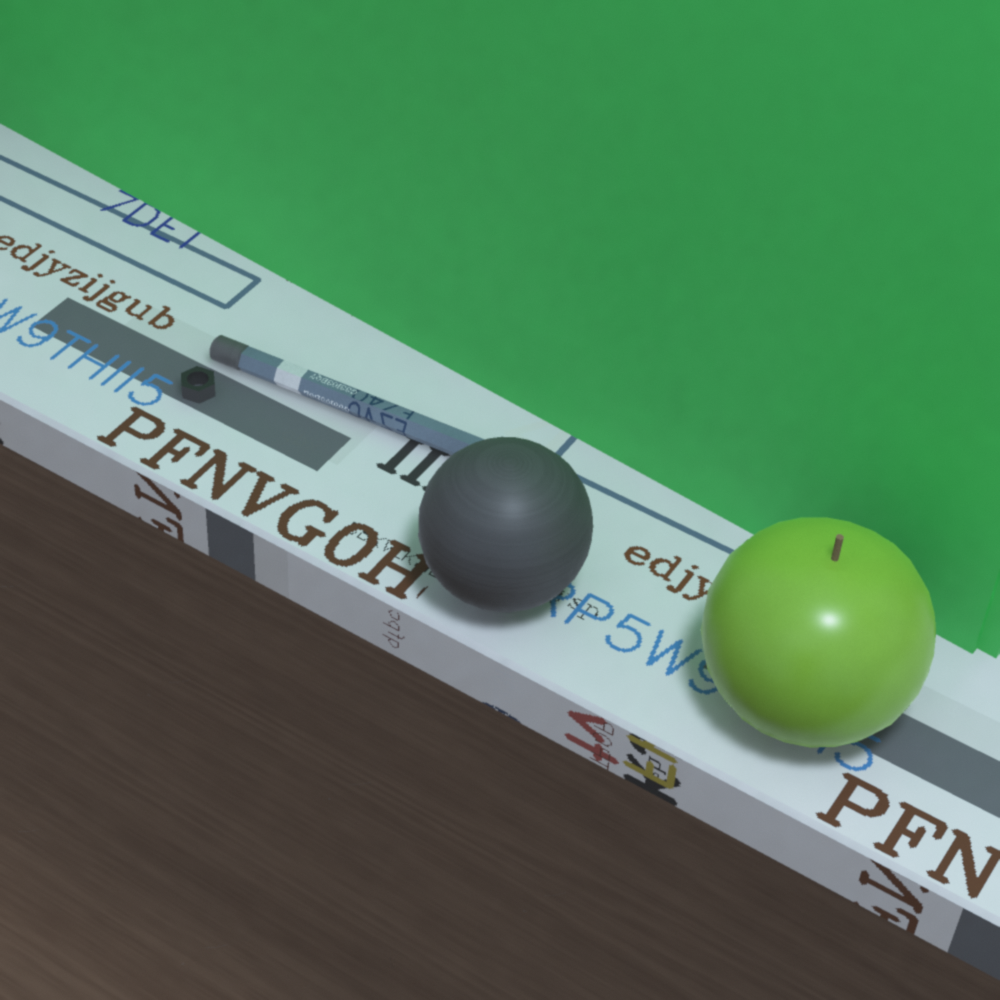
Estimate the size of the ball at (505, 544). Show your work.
Real size ≈ 6.0 cm
Opposite edges: (505, 437), (505, 611)
Apparent size = 611 − 437 = 174 px
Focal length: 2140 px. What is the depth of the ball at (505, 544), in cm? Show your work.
Depth = focal length × real size ÷ apparent size = 2140 × 6.0 ÷ 174 = 73.8 cm
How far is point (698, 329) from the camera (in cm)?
75.2
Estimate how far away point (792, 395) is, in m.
0.742
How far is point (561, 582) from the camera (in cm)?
73.7
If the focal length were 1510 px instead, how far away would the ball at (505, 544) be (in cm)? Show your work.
Depth = focal length × real size ÷ apparent size = 1510 × 6.0 ÷ 174 = 52.1 cm
